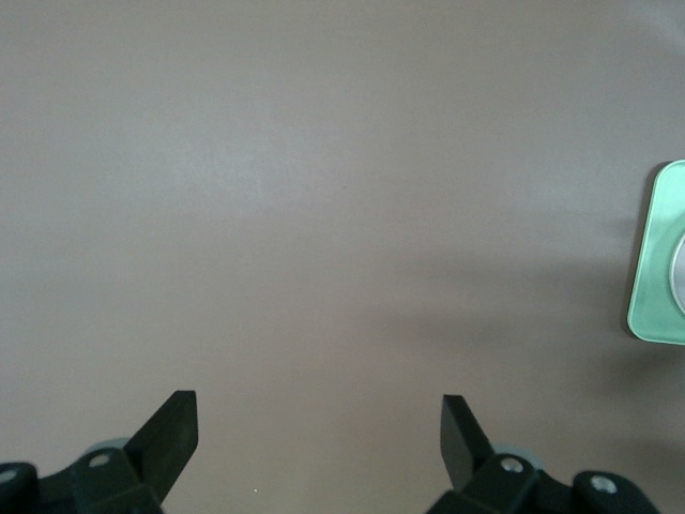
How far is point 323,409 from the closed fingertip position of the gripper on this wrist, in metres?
0.52

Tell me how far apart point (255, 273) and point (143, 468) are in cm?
52.9

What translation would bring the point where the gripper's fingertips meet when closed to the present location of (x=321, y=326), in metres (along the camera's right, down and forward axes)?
(-0.027, 0.037, 0.477)

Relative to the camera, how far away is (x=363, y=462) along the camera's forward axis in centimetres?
66.3

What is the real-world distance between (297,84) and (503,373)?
53.5 cm

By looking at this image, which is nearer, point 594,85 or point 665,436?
point 594,85

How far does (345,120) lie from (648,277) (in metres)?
0.50

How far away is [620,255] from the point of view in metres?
0.61

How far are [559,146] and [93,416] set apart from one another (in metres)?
0.84

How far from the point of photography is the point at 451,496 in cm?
8.8

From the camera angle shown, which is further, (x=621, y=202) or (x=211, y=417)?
(x=211, y=417)

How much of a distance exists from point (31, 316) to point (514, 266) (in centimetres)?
76.1

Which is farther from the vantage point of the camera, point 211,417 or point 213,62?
point 211,417

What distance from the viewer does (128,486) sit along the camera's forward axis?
0.10 meters

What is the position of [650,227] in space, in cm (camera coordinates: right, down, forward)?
(44.4, -5.0, 60.0)

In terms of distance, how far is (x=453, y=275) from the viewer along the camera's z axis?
2.050 ft

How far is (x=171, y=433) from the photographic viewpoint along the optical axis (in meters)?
0.13

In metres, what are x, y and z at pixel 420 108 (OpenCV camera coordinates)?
(0.108, -0.222, 0.600)

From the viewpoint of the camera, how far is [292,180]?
61.8 cm

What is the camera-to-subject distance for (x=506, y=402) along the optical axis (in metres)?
0.64

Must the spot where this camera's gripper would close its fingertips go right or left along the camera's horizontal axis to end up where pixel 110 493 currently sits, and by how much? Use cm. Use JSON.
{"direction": "left", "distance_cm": 4.4}

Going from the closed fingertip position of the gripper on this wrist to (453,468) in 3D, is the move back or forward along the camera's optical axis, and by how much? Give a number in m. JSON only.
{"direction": "back", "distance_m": 0.031}

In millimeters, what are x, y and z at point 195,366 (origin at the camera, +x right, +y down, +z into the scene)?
(-239, 167, 657)

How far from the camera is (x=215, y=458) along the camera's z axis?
674 mm

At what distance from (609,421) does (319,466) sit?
0.46m
